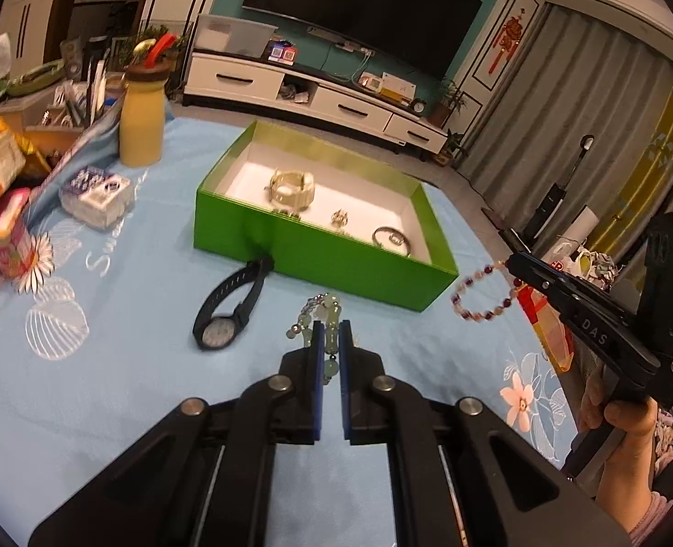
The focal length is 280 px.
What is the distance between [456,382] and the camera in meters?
0.283

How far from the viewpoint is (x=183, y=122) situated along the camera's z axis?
0.395 meters

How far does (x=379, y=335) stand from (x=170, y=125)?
1.561ft

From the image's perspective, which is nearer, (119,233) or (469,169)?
(119,233)

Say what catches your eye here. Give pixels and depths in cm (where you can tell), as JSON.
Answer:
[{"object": "pale green bead bracelet", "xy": [321, 314]}, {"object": "black watch", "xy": [232, 310]}, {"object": "yellow bottle", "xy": [141, 122], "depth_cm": 25.6}, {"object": "green box", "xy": [325, 255], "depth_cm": 26.4}, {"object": "small clear case", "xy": [97, 195]}]

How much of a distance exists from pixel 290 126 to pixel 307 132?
0.417 ft

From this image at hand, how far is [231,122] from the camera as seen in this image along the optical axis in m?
1.417

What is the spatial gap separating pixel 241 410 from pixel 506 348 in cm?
41.4

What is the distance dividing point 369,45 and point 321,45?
35.5 cm

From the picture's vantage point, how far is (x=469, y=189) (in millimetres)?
2404

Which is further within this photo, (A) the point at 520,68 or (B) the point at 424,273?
(A) the point at 520,68

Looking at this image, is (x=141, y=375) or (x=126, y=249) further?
(x=126, y=249)

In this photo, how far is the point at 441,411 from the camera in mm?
72

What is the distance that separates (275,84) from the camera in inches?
56.28

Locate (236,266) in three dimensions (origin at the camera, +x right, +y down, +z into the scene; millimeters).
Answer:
(-100, -6, 268)

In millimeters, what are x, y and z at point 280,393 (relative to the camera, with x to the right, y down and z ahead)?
(-16, 35, 75)

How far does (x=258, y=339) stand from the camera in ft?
0.756

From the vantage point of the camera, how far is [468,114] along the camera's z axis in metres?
2.192
